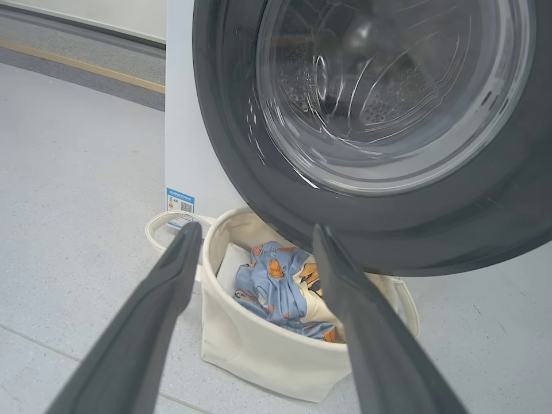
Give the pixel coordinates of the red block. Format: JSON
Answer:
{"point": null}
Report the depth value at the surface at (x=291, y=25). (in cm) Format: JSON
Answer:
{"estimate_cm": 39.7}
Point to the basket. Format: JSON
Answer:
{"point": [256, 351]}
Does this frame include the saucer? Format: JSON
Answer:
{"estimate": false}
